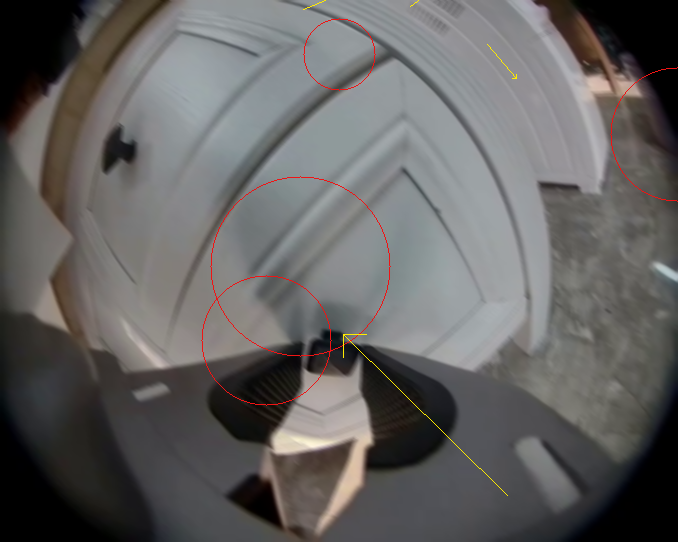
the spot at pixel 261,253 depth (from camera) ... 9.1 centimetres
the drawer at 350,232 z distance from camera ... 9.5 centimetres
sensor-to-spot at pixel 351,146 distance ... 6.9 centimetres
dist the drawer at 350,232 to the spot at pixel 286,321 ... 7.5 centimetres
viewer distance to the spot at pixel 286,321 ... 10.8 centimetres
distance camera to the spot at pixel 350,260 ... 9.9 centimetres
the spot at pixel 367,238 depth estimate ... 9.7 centimetres
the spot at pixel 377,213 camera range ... 9.3 centimetres
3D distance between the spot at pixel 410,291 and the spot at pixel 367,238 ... 5.0 centimetres
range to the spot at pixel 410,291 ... 10.7 centimetres
